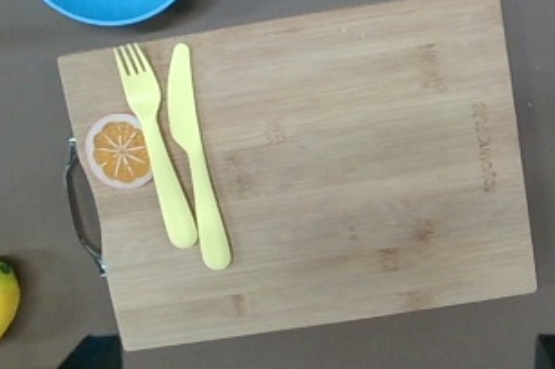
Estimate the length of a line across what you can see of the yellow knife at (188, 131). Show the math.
True size ≈ 16.5 cm
Edge pixels: (172, 54), (217, 268)
Size in the image = √((217 - 172)² + (268 - 54)²) = 219 px
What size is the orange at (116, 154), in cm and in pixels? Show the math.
True size ≈ 5.6 cm
Edge pixels: (109, 114), (123, 187)
Size in the image = √((123 - 109)² + (187 - 114)²) = 74 px
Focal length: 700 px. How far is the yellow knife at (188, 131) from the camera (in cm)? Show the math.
Depth = focal length × true size / size in the image = 700 × 16.5 / 219 = 52.7 cm
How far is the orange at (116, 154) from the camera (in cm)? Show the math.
Depth = focal length × true size / size in the image = 700 × 5.6 / 74 = 53.0 cm
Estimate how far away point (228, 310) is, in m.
0.540
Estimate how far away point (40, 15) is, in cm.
52.3
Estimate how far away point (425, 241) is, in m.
0.535
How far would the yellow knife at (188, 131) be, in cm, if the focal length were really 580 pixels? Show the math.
Depth = focal length × true size / size in the image = 580 × 16.5 / 219 = 43.7 cm
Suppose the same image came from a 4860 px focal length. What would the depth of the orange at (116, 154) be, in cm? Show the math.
Depth = focal length × true size / size in the image = 4860 × 5.6 / 74 = 367.8 cm
